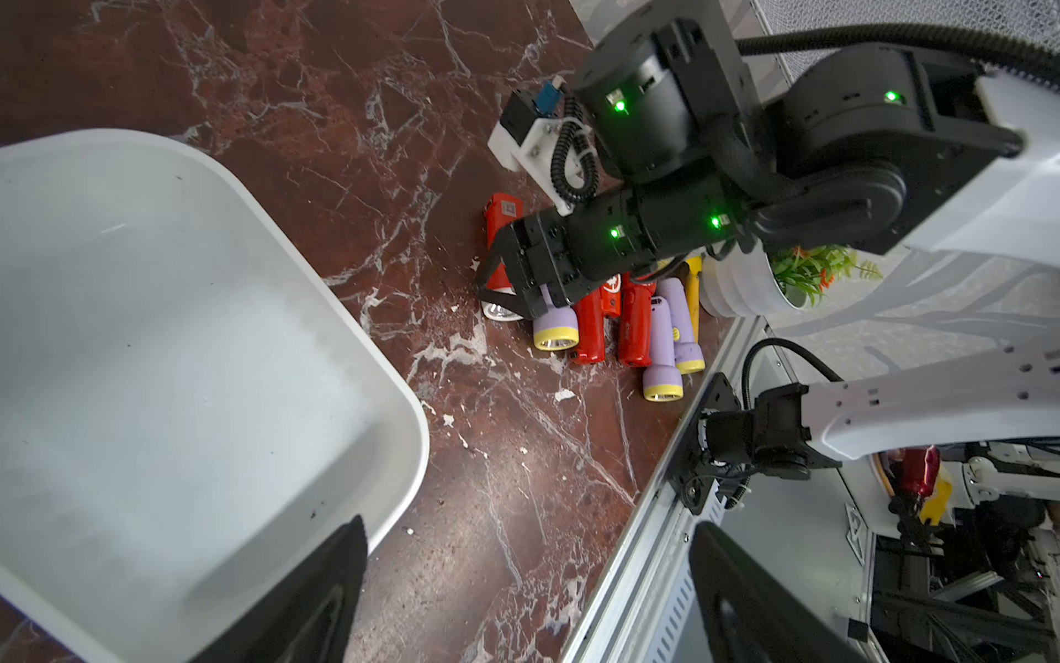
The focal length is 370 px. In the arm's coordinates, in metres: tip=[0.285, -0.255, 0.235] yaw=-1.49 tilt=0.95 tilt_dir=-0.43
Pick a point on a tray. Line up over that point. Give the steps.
Tray: pixel (171, 345)
Spot straight below the gripper: (358, 489)
Error right in the image ≈ -0.118 m
Error up in the image ≈ 0.082 m
Image right, in the arm's axes = (cos(yaw), sin(yaw)) = (cos(-1.49), sin(-1.49)) = (0.081, -0.997)
Image up, in the arm's axes = (-sin(yaw), cos(yaw)) = (0.997, 0.081)
Move = error right × image right + error up × image up = -0.118 × (0.081, -0.997) + 0.082 × (0.997, 0.081) = (0.072, 0.124) m
Target = tip + move = (0.285, -0.255) + (0.072, 0.124) = (0.357, -0.131) m
Distance to move = √(0.072² + 0.124²) = 0.143 m
Lined up before the move (within 0.02 m)? 0.143 ≥ 0.02, so no
